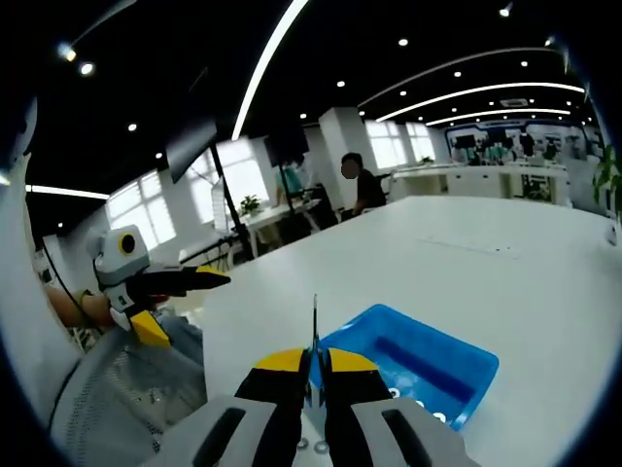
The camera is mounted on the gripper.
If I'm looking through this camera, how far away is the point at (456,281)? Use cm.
29.7 cm from the camera.

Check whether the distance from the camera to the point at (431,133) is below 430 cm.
no

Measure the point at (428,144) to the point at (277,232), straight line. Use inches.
Roughly 231.5 in.

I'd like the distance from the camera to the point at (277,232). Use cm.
The point at (277,232) sits about 294.9 cm away.

